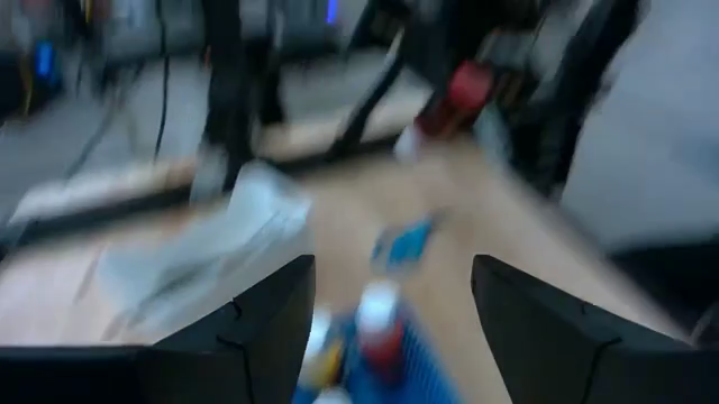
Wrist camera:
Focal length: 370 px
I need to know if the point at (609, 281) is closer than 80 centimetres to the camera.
yes
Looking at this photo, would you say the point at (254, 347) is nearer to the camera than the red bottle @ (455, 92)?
yes
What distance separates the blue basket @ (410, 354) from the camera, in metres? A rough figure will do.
Looks like 0.30 metres.
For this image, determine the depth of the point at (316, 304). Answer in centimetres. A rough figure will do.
I'd say 39 centimetres.
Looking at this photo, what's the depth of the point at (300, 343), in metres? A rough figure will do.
The depth is 0.09 metres.
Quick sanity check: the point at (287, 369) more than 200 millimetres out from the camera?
no
